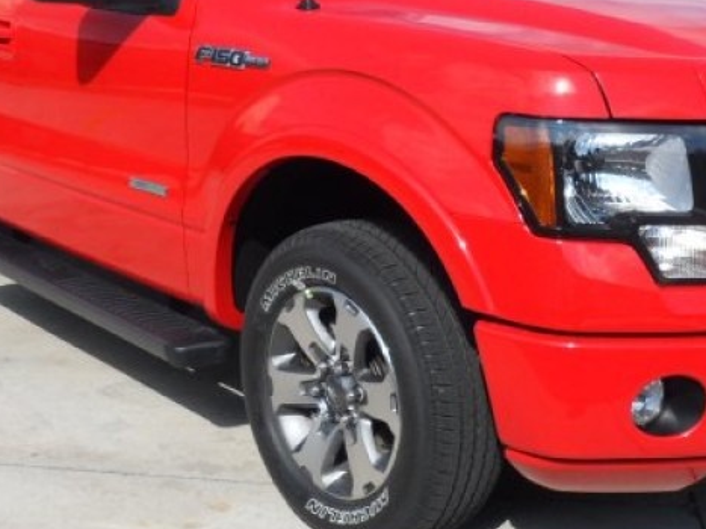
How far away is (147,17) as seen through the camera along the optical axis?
356 cm

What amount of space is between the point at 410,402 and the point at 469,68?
31.1 inches

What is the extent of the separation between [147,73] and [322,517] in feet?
4.70

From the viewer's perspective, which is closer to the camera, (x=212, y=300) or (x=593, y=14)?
(x=593, y=14)

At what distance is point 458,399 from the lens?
2.73 metres

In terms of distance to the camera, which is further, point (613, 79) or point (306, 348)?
point (306, 348)

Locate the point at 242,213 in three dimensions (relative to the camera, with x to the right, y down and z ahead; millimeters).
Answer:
(-322, -148, 3418)

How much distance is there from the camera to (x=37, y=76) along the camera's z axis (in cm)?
410

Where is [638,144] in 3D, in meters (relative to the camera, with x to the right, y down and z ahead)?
(0.62, -0.26, 2.51)

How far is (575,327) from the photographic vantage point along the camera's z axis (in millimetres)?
2526

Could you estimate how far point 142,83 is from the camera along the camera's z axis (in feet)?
11.8

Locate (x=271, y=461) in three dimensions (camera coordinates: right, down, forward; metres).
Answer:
(-0.23, 0.55, 3.30)

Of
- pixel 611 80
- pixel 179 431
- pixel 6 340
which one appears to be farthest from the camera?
pixel 6 340

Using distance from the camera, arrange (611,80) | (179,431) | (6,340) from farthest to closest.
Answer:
1. (6,340)
2. (179,431)
3. (611,80)

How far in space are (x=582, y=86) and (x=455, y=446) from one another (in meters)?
0.88

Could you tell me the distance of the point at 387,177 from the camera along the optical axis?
274 centimetres

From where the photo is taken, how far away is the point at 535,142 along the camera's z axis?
2.51 meters

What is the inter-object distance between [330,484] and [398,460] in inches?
14.1

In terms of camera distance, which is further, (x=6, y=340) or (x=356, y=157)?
(x=6, y=340)

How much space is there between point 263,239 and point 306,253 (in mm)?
510

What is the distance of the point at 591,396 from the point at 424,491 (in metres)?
0.50

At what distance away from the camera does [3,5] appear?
4286 millimetres

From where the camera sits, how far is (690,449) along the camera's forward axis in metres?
2.62
